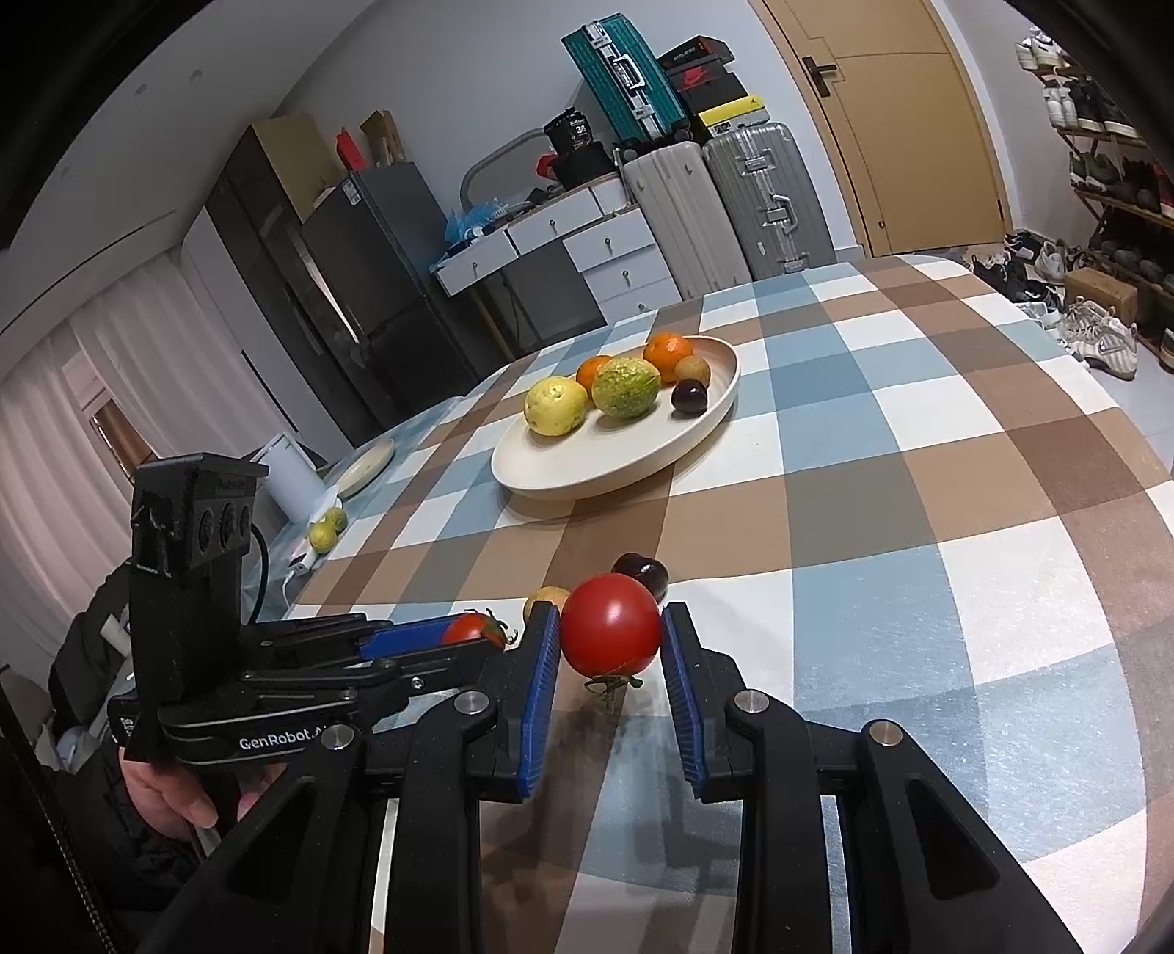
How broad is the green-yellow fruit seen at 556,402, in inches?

roughly 1.9 in

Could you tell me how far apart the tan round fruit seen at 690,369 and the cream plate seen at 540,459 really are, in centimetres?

roughly 13.5 cm

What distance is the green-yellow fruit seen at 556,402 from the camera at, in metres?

roughly 0.340 m

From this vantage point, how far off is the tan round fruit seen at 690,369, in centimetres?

roughly 31.0 cm

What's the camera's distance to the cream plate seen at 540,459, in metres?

roughly 0.353 m

